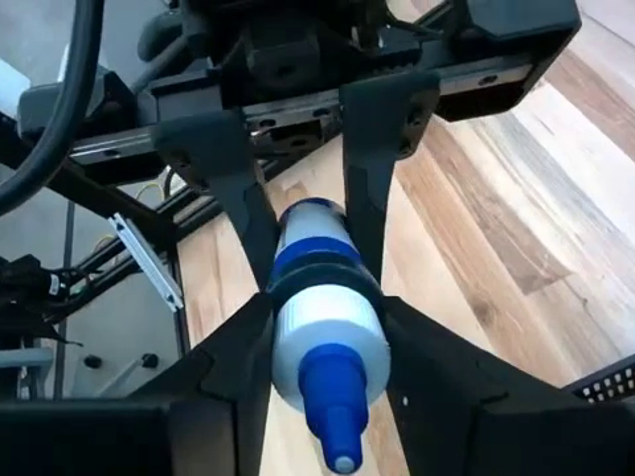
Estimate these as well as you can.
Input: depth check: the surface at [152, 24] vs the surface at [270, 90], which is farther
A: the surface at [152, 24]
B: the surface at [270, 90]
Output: A: the surface at [152, 24]
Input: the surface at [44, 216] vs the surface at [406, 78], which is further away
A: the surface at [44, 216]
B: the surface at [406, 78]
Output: A: the surface at [44, 216]
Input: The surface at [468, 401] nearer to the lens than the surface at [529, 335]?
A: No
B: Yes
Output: B: Yes
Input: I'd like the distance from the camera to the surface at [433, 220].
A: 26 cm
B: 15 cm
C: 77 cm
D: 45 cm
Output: D: 45 cm
